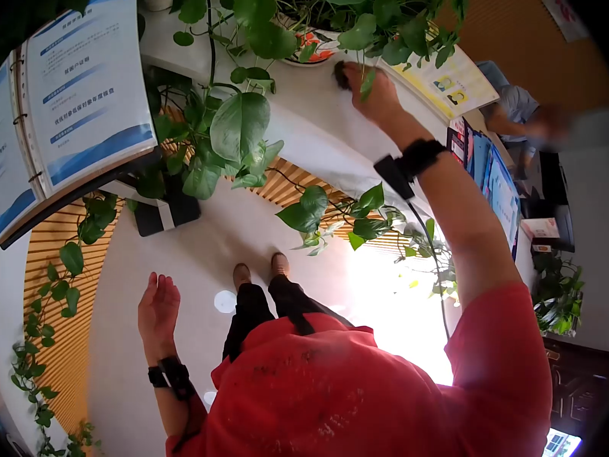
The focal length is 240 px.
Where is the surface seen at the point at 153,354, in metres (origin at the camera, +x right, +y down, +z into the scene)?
(-0.235, 0.201, 0.274)

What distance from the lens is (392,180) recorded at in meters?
0.302

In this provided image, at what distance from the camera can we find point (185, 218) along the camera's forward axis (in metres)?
1.039

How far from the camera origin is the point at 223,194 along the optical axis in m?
1.106

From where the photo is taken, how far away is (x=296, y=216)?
64.6cm

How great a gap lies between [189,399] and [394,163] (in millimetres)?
448

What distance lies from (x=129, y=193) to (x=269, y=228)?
0.764m

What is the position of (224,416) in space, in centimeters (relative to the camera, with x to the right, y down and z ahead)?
(-7.4, 18.2, 16.2)

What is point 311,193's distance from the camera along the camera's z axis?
60.5 cm

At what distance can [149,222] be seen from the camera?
0.967 metres

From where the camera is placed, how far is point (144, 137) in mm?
262

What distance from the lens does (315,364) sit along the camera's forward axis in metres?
0.196

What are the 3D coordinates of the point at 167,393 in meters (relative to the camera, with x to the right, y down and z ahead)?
(-0.198, 0.246, 0.237)

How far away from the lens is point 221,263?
3.653 feet

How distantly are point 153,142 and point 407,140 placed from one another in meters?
0.345

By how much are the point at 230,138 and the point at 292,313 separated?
12.21 inches
